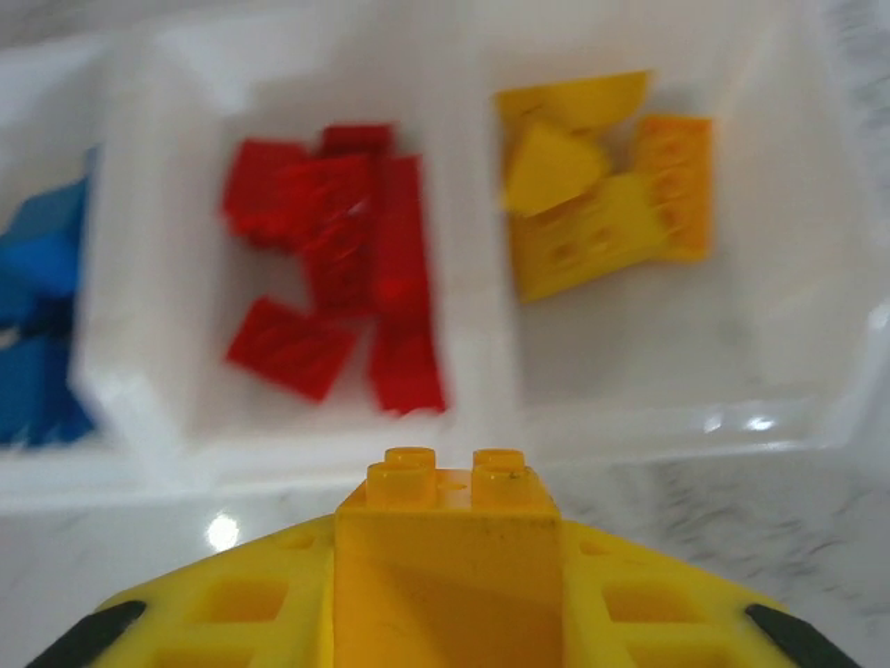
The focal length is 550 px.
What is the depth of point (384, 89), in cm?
23.8
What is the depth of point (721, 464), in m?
0.215
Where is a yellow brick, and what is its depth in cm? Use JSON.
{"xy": [449, 562], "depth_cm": 7.7}
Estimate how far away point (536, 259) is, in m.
0.220
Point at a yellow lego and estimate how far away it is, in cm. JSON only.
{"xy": [672, 159], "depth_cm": 23.1}
